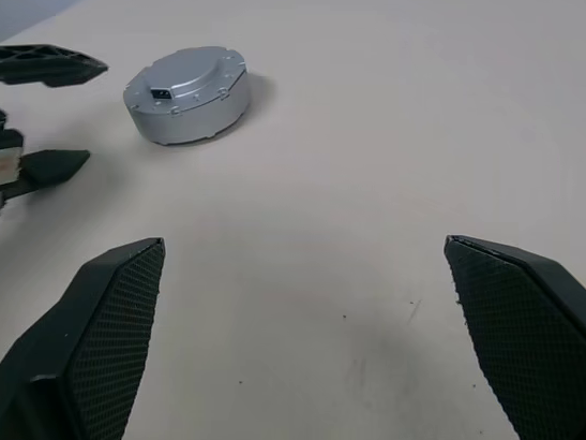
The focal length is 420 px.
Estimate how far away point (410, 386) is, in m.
0.153
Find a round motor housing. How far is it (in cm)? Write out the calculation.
Location: (191, 94)
Endpoints: (128, 108), (247, 82)
Size in the image = sqrt((247 - 128)^2 + (108 - 82)^2) = 122 px
Actual size: about 8.5 cm
Depth = focal length * actual size / size in the image = 420 * 8.5 / 122 = 29.3 cm
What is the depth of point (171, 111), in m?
0.282
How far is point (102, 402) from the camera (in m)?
0.065
